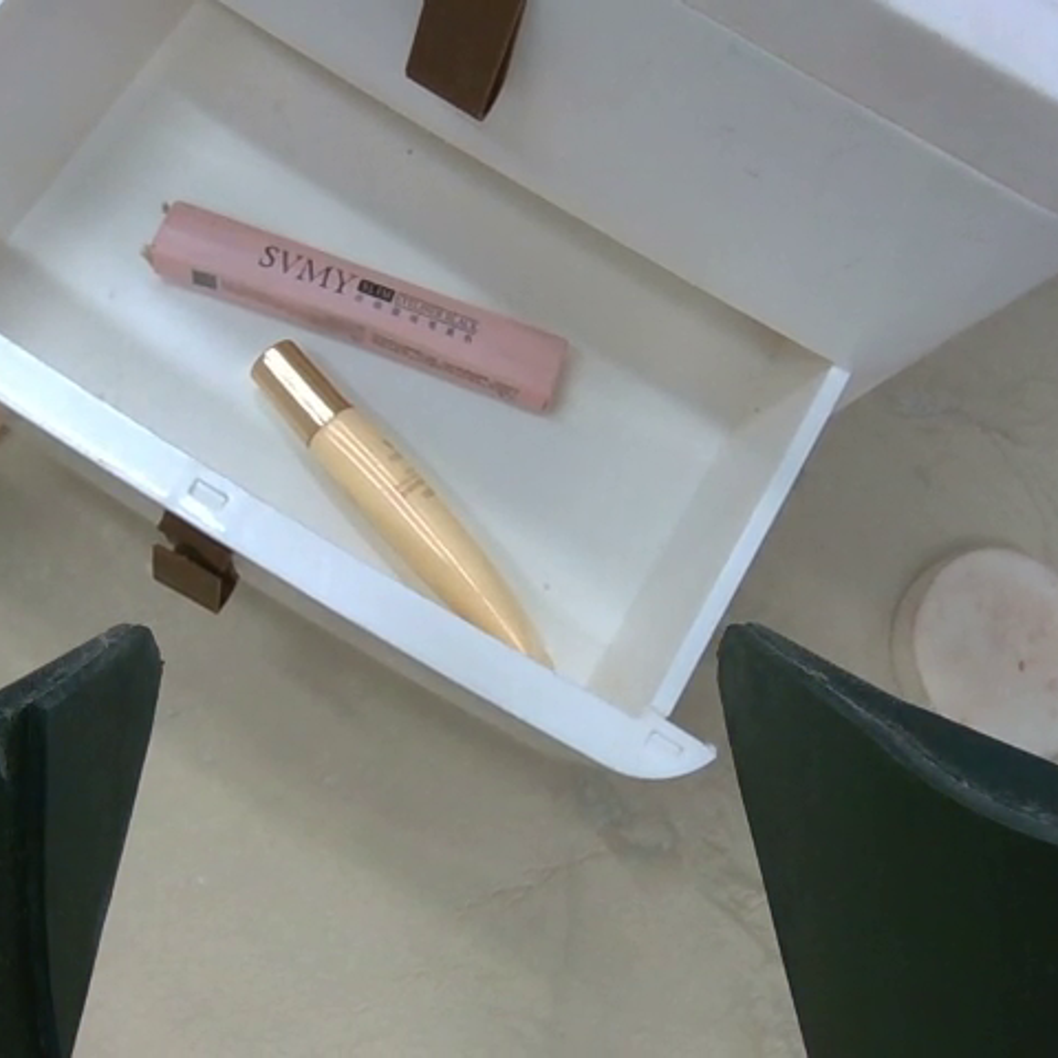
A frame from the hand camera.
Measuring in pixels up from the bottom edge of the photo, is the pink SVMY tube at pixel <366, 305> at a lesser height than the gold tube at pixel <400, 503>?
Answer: no
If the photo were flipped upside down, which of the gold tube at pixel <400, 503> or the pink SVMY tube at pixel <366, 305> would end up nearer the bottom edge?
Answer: the pink SVMY tube
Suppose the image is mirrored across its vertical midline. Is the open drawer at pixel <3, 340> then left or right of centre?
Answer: right
